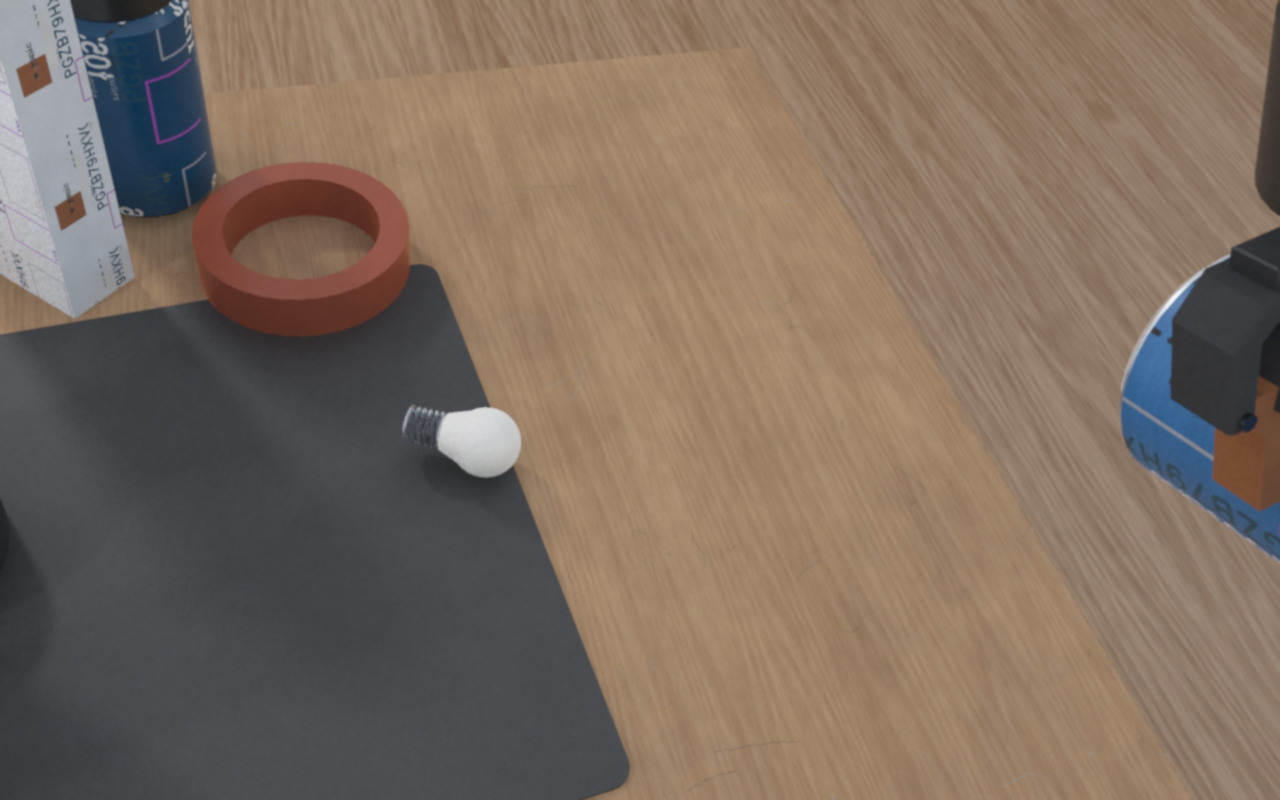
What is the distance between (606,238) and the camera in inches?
28.95

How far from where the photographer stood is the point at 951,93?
7.532 feet

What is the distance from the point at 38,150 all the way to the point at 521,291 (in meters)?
0.23

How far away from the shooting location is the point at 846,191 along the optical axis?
209.0 cm

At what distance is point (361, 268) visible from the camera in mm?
665

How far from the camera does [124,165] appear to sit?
0.68 m

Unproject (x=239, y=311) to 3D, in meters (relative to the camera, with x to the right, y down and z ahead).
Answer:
(-0.191, -0.042, 0.659)

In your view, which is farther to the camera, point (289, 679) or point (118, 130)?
point (118, 130)

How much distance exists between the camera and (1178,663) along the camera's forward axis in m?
1.56

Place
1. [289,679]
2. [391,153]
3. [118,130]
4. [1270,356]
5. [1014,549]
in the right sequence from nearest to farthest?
[1270,356] → [289,679] → [1014,549] → [118,130] → [391,153]

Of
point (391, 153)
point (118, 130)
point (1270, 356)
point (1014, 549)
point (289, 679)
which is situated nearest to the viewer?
point (1270, 356)

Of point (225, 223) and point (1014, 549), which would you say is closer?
point (1014, 549)

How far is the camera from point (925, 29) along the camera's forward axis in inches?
95.45

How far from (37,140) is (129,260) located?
0.09 meters

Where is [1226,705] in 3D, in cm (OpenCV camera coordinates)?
(64.7, 33.7, 152.6)

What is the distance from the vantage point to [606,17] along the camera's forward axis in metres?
2.36

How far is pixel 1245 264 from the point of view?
0.31 m

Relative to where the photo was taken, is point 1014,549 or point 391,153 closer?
point 1014,549

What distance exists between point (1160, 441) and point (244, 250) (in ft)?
1.57

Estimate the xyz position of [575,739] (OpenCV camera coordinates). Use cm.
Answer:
(-2.5, 13.1, 53.2)

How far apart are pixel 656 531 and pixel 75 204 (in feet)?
0.99

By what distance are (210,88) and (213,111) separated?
4.717ft

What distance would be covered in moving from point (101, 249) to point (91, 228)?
0.048 ft
